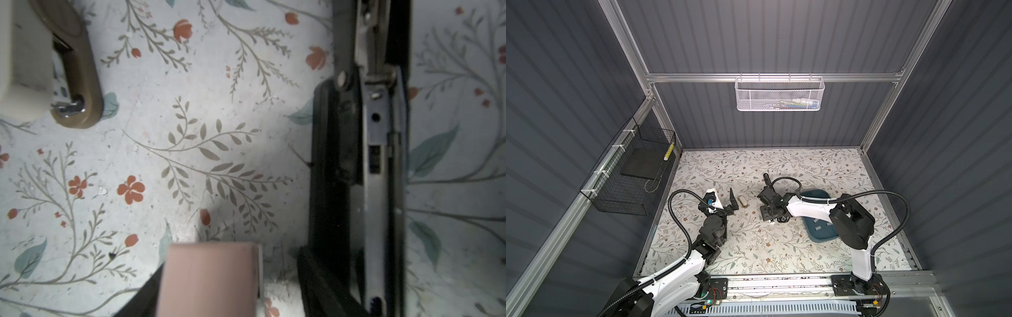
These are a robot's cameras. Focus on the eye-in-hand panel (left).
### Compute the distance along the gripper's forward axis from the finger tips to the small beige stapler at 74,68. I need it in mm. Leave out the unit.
47

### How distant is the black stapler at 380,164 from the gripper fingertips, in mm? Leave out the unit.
76

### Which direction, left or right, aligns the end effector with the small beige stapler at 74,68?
left

